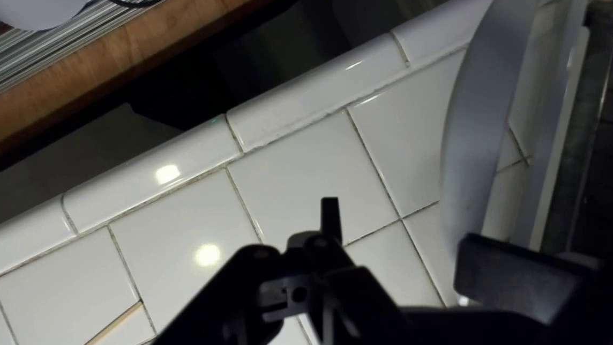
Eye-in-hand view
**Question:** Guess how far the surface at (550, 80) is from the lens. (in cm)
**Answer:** About 31.3 centimeters.

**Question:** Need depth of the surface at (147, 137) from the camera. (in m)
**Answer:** About 1.185 meters.

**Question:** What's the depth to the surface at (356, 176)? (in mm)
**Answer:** About 324 millimeters.

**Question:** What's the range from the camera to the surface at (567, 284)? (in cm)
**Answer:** About 11.1 centimeters.

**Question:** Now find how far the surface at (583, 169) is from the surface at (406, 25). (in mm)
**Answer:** About 174 millimeters.

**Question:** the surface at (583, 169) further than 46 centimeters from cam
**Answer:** No.

